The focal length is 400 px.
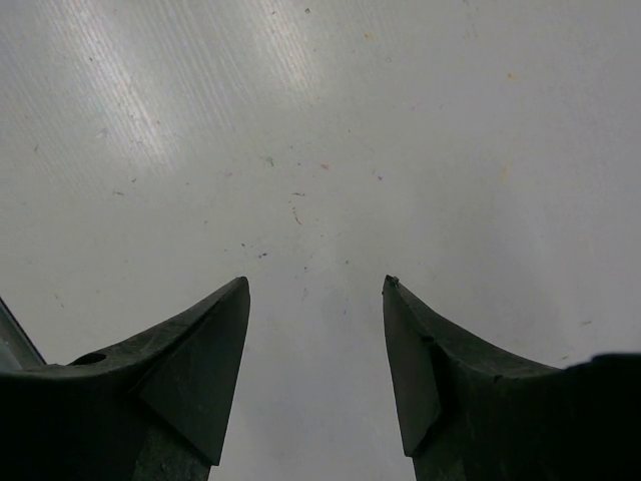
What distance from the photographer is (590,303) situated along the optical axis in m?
0.330

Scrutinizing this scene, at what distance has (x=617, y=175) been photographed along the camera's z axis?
31.0 cm

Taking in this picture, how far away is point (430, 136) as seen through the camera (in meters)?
0.288

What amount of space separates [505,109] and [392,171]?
96mm

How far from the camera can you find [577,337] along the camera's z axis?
33.5 centimetres

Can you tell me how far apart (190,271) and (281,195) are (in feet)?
0.284

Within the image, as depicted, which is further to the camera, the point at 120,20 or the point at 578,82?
the point at 578,82

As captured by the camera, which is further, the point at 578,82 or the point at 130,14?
the point at 578,82

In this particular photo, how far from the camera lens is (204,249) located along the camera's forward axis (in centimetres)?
28.6

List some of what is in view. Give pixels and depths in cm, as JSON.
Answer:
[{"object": "bare white table", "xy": [321, 150], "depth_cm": 28.1}]

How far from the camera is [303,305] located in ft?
0.993

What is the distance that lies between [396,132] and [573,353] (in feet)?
0.805

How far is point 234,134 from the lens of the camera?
0.273 metres

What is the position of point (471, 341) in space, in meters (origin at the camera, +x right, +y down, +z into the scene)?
(0.032, 0.023, 0.088)

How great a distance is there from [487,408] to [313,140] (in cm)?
24.6

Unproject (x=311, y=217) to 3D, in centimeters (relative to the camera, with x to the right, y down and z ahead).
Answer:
(-1.2, -1.5, 29.0)

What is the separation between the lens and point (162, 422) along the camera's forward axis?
0.247ft

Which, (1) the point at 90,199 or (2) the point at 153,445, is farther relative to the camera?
(1) the point at 90,199
